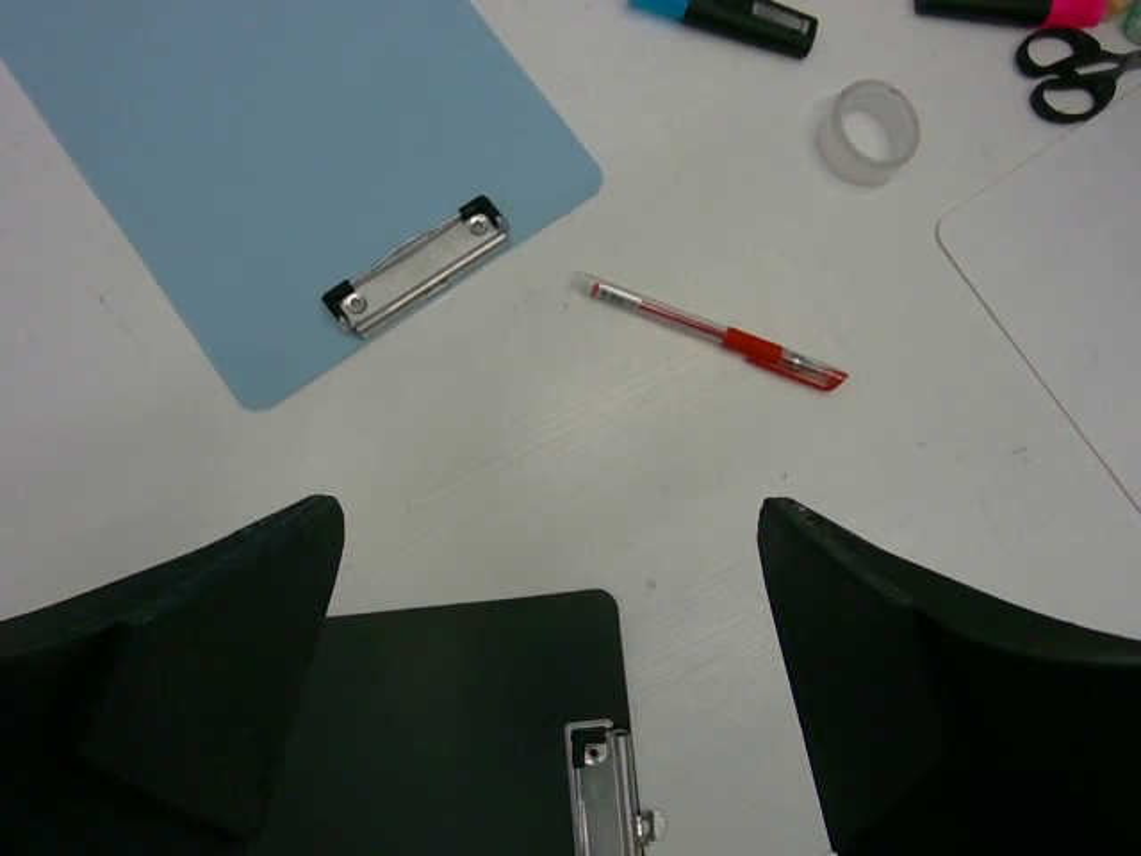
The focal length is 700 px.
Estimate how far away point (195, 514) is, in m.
0.321
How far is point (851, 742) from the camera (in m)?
0.103
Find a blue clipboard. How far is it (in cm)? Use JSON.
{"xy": [268, 161], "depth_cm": 35.2}
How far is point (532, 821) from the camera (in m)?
0.309
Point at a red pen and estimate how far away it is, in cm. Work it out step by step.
Position in the image: (715, 334)
Opposite edges: (585, 285), (840, 383)
Apparent size = sqrt((840 - 585)^2 + (383 - 285)^2) = 273 px
True size ≈ 13.9 cm
Distance from the camera = focal length * true size / apparent size = 700 * 13.9 / 273 = 35.6 cm
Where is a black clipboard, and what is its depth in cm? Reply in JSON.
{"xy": [428, 732], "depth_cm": 31.3}
